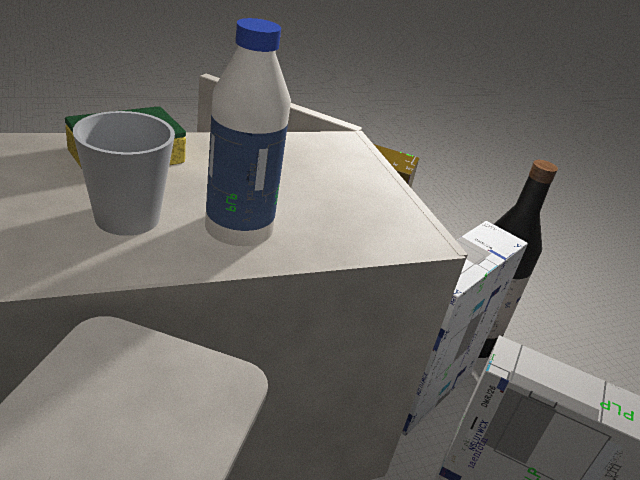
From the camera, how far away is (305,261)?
0.470 metres

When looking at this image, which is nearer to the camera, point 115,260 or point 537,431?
point 115,260

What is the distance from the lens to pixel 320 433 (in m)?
0.594

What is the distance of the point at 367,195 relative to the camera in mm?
572

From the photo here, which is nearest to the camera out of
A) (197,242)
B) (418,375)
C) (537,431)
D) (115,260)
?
(115,260)

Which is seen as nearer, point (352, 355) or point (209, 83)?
point (352, 355)

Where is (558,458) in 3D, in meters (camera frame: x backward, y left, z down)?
(-0.533, -0.213, 0.195)

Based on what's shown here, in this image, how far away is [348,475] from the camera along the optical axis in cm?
66.1

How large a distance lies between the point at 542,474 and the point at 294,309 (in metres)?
0.286

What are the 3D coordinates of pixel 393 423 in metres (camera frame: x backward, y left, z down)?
(-0.628, -0.077, 0.193)

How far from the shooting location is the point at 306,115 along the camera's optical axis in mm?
713

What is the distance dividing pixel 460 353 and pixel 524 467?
0.655 ft

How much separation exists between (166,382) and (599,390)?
38.0 centimetres

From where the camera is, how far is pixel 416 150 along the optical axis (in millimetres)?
1438

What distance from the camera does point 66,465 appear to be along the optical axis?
314mm

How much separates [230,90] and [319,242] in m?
0.148

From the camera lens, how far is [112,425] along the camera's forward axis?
1.108 feet

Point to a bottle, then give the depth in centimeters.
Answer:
(247,138), 42.0 centimeters
